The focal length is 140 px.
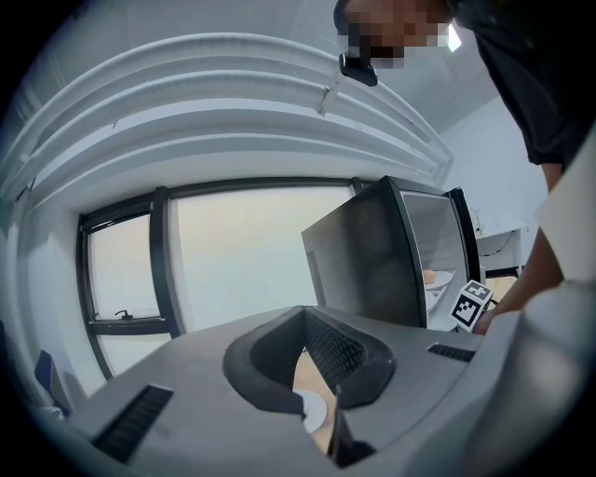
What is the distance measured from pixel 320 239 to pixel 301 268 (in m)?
0.660

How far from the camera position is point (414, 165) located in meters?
1.504

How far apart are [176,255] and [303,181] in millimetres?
1093

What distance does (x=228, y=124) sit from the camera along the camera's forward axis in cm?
67.6

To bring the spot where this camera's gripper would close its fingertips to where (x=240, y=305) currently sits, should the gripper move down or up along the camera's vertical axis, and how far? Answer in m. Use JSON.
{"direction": "down", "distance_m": 0.376}

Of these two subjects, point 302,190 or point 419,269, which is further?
point 302,190

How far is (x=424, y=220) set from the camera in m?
0.411

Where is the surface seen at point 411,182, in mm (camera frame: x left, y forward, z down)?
(-193, 200, -98)

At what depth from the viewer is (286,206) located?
1.065m

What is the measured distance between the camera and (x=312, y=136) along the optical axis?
3.005ft

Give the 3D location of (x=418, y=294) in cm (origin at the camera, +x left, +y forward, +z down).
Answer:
(-16.1, 15.1, 7.8)

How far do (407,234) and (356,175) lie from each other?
135.9cm

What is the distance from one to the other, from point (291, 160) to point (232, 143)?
40.0 centimetres

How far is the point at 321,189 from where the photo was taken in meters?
1.221

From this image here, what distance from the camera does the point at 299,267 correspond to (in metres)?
0.988

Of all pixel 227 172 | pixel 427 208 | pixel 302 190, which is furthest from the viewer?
pixel 302 190

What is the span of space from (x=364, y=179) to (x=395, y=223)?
1496 millimetres

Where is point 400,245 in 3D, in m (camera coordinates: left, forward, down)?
(-0.137, 0.170, 0.010)

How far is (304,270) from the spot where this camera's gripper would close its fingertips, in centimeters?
90.3

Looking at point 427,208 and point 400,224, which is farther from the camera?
point 427,208

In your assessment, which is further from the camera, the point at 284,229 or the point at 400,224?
the point at 284,229

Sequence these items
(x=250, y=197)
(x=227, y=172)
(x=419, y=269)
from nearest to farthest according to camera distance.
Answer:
(x=419, y=269) → (x=227, y=172) → (x=250, y=197)

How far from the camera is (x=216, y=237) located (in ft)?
2.792

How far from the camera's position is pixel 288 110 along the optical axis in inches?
27.91

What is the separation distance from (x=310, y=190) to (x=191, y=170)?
89.9 cm

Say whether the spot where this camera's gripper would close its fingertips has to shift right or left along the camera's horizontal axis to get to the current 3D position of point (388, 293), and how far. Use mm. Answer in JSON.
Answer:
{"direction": "right", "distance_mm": 132}

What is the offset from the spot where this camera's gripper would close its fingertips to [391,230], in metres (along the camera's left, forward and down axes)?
(-0.121, 0.070, -0.064)
